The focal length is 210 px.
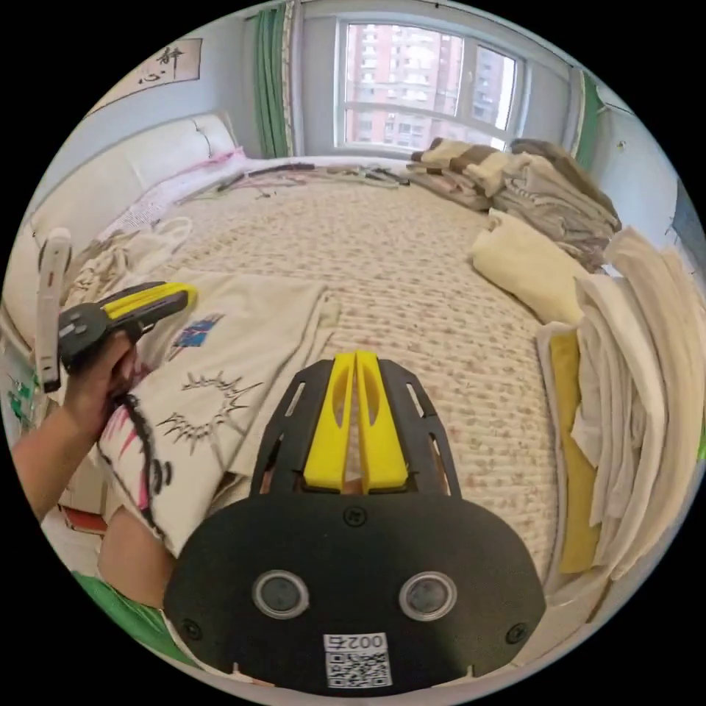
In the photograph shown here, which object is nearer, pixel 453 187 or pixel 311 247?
pixel 311 247

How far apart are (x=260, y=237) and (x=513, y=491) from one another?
0.658 meters

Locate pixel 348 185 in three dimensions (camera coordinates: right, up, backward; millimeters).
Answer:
(-31, 708, -676)

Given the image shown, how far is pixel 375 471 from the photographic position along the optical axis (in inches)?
2.44

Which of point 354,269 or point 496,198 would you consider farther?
point 496,198

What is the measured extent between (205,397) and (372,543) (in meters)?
0.188

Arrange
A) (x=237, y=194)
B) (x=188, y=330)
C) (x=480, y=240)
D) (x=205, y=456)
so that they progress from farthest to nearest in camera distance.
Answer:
(x=237, y=194) > (x=480, y=240) > (x=188, y=330) > (x=205, y=456)

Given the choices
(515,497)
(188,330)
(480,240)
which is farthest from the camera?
(480,240)

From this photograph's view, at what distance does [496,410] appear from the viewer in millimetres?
209

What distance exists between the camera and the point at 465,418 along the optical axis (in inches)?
8.11

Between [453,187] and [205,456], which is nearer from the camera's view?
[205,456]

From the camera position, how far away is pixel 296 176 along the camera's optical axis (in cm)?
79.5

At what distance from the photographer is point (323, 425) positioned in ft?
0.251

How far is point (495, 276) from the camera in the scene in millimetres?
324

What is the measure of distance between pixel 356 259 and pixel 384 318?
0.158 metres

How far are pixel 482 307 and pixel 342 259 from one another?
260 millimetres

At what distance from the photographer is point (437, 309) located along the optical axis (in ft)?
0.952

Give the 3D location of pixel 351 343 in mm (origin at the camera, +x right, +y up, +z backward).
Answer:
(-6, 18, -255)

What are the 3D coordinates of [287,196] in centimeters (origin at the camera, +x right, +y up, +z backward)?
(-25.6, 60.9, -61.6)

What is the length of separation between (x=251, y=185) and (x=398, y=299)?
44.28 inches

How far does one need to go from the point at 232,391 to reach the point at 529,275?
0.486 meters

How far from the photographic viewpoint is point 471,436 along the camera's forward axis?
0.642 ft

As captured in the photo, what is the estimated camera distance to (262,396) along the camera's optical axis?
0.580 feet
